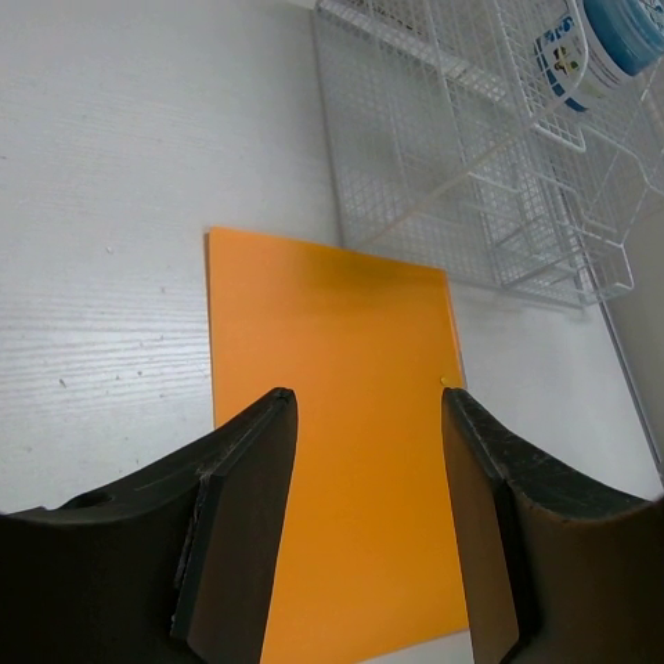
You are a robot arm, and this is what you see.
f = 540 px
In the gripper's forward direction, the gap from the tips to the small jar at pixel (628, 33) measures 11 inches.
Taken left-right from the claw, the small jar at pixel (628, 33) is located 6 inches to the right.
